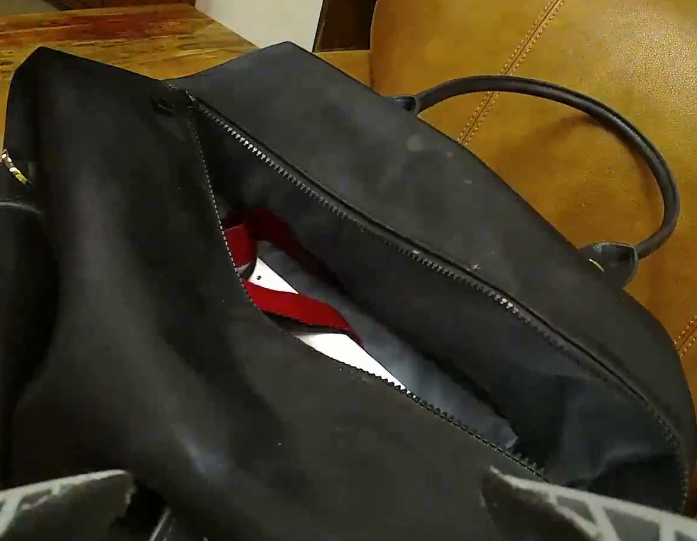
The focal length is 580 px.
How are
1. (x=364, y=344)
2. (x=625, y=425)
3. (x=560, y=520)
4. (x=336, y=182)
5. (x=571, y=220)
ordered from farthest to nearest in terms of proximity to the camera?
(x=571, y=220) → (x=364, y=344) → (x=336, y=182) → (x=625, y=425) → (x=560, y=520)

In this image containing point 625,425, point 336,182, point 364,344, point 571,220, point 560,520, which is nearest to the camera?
point 560,520

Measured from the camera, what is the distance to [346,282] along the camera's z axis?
0.381 m

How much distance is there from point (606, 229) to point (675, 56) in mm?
172

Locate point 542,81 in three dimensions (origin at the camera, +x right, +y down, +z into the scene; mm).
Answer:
(174, -170, 525)

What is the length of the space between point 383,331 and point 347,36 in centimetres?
171.1

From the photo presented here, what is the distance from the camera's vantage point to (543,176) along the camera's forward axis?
56.4 cm

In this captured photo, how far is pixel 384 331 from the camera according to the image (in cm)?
36.6

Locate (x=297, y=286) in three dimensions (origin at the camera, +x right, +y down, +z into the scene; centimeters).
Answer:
(-3.3, 0.8, 38.0)

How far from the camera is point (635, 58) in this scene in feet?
1.771

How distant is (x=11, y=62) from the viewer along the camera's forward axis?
1008 millimetres

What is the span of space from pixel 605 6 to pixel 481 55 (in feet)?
0.420

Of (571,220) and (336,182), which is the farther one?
(571,220)

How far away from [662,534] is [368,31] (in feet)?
6.630

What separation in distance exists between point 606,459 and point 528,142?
0.380 meters

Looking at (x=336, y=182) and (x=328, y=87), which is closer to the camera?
(x=336, y=182)

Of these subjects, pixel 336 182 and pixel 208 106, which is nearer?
pixel 336 182

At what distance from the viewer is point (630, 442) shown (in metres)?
0.255

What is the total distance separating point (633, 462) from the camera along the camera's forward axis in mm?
257

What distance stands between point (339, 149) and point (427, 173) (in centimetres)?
5.5

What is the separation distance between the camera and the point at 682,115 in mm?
511

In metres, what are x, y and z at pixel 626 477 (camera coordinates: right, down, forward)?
(0.131, 0.094, 0.260)

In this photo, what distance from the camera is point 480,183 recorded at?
31.5 cm
